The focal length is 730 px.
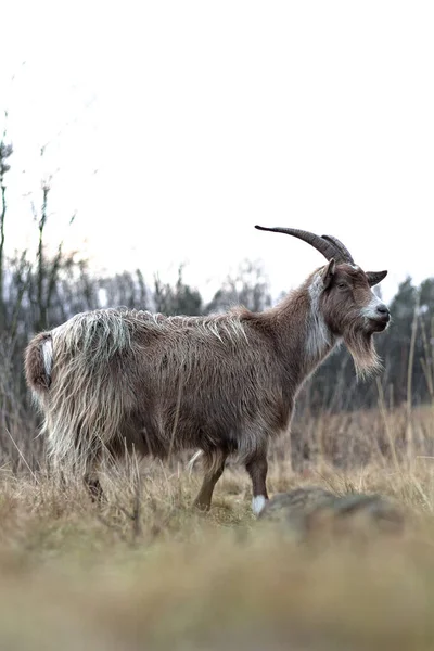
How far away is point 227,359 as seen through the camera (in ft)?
17.6

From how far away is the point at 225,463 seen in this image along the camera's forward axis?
18.7 ft

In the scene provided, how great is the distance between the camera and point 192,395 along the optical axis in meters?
5.23

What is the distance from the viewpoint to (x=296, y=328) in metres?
5.76

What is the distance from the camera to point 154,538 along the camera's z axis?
3.13 meters

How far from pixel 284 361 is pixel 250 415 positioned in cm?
55

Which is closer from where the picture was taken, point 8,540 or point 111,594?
point 111,594

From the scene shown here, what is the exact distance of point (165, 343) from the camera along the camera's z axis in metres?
5.29

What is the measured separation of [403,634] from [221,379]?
366cm

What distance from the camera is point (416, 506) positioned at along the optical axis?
4148mm

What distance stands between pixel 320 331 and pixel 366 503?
2.60 m

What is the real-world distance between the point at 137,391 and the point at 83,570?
8.32ft

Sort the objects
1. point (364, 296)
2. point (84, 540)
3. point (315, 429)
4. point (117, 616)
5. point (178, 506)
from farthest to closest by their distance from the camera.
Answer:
point (315, 429) → point (364, 296) → point (178, 506) → point (84, 540) → point (117, 616)

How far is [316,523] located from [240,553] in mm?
516

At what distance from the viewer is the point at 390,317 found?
555cm

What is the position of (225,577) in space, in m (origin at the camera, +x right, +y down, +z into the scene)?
(0.02, 0.74, 2.15)

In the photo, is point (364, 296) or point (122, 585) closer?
point (122, 585)

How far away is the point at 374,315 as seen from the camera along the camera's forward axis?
558cm

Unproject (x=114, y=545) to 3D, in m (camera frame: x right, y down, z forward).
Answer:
(-0.42, 0.91, 3.00)

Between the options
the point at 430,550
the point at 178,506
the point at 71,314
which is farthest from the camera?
the point at 71,314

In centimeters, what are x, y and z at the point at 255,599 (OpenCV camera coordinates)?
(10, 73, 195)

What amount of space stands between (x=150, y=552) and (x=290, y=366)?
9.81 ft

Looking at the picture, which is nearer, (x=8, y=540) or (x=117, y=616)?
(x=117, y=616)
